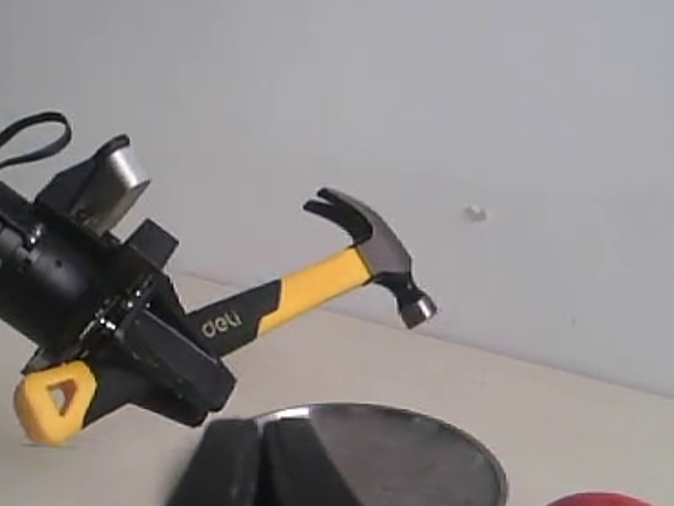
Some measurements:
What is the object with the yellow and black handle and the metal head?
It is a claw hammer.

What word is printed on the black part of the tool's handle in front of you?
deli

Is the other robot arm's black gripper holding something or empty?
It is closed around the handle of a tool.

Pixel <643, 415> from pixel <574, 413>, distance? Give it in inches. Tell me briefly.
About 1.9 inches, straight-line.

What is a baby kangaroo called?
A joey

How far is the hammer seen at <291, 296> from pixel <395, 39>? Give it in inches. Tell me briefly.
approx 14.6 inches

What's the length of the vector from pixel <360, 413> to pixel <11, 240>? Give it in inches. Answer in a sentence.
It's about 12.9 inches.

